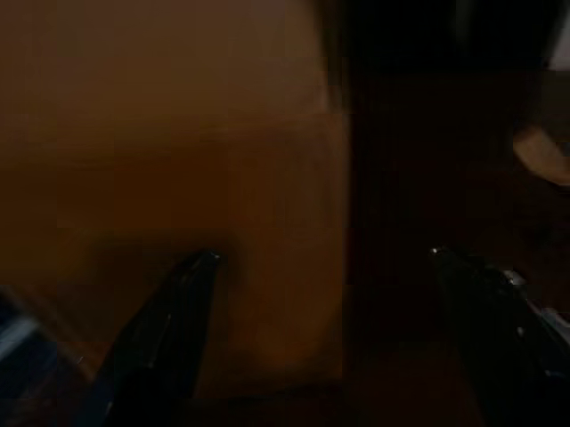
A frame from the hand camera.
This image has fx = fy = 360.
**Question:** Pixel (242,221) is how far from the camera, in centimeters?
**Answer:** around 10.8 centimetres

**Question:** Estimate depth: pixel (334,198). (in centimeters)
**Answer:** around 10.7 centimetres

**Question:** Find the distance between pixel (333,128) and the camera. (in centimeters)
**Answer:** around 9.7 centimetres

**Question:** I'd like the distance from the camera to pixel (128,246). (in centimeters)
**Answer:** around 10.6 centimetres

